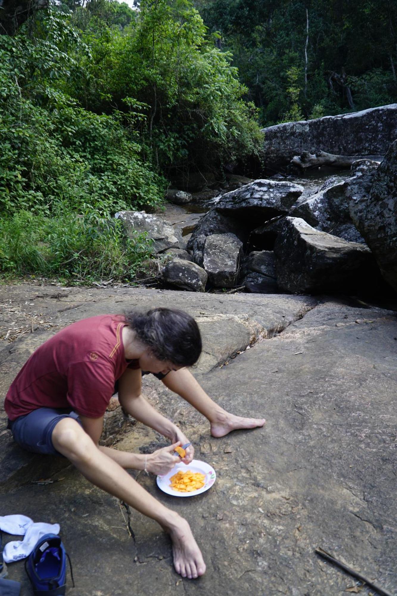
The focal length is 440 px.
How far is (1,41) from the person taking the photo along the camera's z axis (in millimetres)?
6875

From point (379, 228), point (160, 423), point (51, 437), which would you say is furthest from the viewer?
point (379, 228)

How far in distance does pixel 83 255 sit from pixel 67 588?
4.44 metres

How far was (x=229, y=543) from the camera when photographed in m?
1.58

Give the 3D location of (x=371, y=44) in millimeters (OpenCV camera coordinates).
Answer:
(6579, -9658, 16578)

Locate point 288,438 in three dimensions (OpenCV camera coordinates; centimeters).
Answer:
(44, 68, 210)

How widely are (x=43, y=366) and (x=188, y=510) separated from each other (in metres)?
0.83

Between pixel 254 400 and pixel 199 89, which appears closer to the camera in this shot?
pixel 254 400

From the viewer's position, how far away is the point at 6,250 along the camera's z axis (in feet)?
17.2

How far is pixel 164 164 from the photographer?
10.8 metres

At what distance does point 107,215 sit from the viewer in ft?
20.1

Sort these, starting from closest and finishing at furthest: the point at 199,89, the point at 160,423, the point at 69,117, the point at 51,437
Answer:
the point at 51,437
the point at 160,423
the point at 69,117
the point at 199,89

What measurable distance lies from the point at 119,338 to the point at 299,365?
1.49 meters

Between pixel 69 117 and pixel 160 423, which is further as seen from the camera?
pixel 69 117

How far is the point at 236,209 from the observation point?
6.50 m

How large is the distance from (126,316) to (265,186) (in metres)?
4.97

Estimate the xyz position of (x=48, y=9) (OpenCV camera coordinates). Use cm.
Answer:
(-251, -480, 727)

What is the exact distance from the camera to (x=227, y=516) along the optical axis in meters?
1.70

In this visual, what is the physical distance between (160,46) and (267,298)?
810cm

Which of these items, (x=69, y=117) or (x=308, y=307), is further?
(x=69, y=117)

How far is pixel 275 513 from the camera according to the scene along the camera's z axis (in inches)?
66.4

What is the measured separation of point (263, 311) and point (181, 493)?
2259mm

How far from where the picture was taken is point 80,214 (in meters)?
7.13
